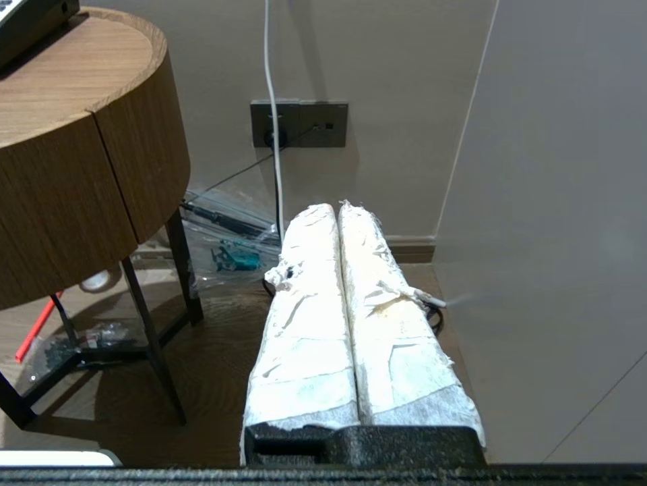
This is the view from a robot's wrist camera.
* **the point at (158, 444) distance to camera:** 28.2in
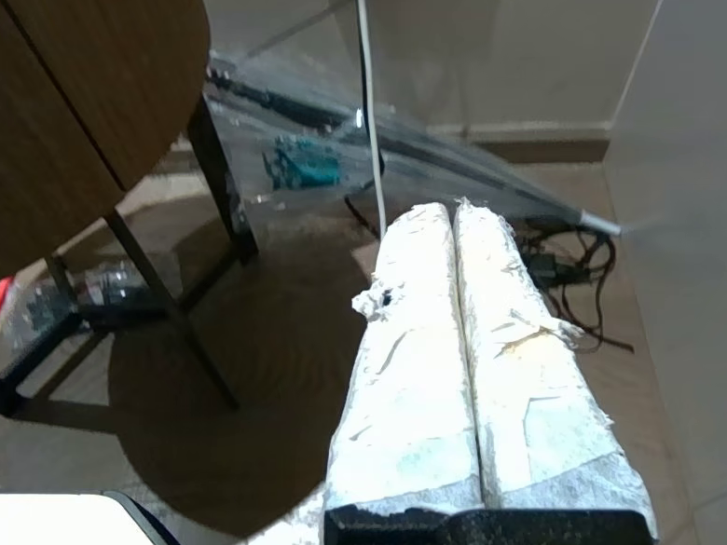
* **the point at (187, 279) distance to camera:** 33.1in
